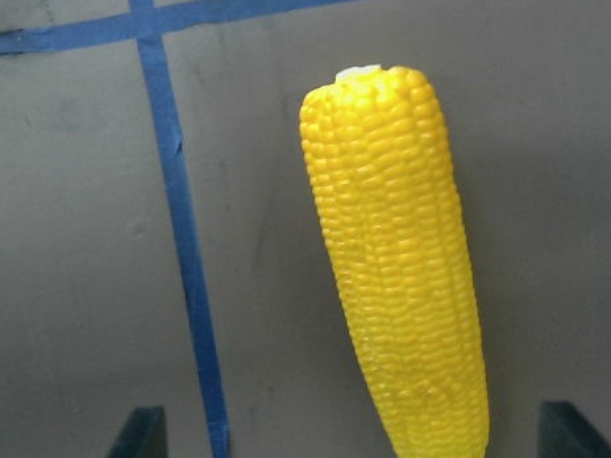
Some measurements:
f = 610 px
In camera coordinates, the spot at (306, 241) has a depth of 25.2 cm.
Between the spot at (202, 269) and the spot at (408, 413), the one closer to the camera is the spot at (408, 413).
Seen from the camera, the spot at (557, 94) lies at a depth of 23.0 cm.
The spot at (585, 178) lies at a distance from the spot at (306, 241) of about 11.2 cm.
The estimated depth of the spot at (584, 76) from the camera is 22.8 cm.
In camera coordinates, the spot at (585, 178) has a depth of 23.7 cm.
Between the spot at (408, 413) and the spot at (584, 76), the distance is 14.1 cm.
